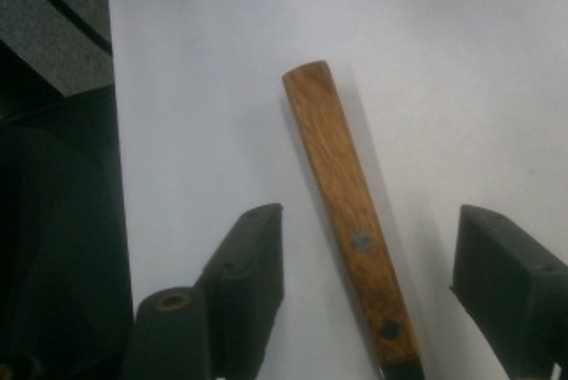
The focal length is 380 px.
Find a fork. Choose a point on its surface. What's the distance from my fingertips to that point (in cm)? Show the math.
Where the fingertips would meet: pixel (365, 229), depth ≈ 11.2 cm
Fork: pixel (350, 228), depth ≈ 11.6 cm
Forward = object depth - fingertip depth = 11.6 - 11.2 = 0.4 cm
Right of the fingertips ≈ -0.4 cm
Down from the fingertips ≈ 0.0 cm
Straight-line distance = √(forward² + right² + down²) = √(0.4² + (-0.4)² + 0.0²) = 0.6 cm
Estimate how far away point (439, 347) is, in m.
0.118
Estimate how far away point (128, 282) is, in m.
0.189
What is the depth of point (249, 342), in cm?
7.0
